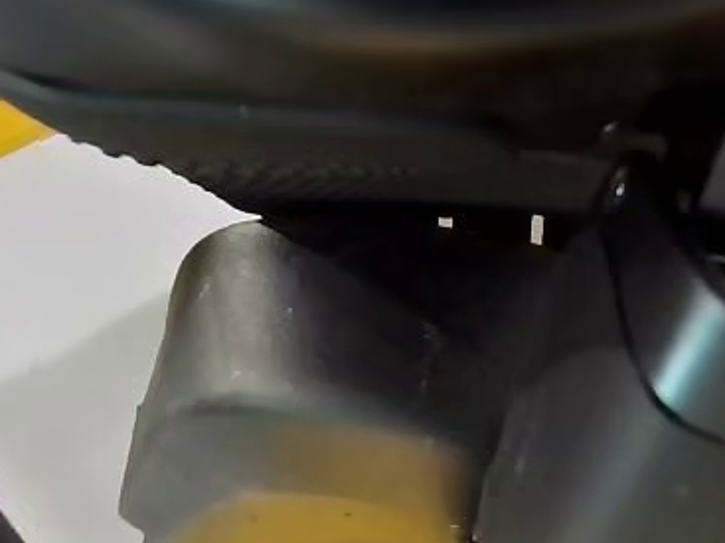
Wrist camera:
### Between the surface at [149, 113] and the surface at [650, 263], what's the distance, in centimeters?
roughly 5.5 cm

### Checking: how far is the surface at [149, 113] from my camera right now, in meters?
roughly 0.069 m

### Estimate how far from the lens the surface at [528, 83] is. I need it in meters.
roughly 0.058 m

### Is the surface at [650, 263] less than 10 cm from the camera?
yep

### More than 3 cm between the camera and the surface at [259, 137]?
yep

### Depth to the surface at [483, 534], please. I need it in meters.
roughly 0.079 m

